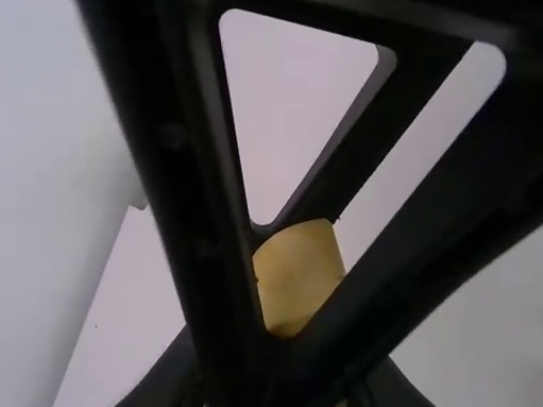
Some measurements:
Taken left-right from the claw, the yellow block at column 298, row 277 is located 6mm to the right.
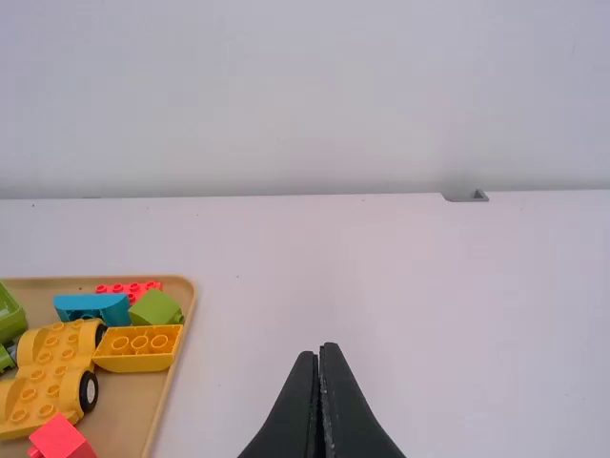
Taken left-right from the claw, the yellow block is located 139mm to the left.
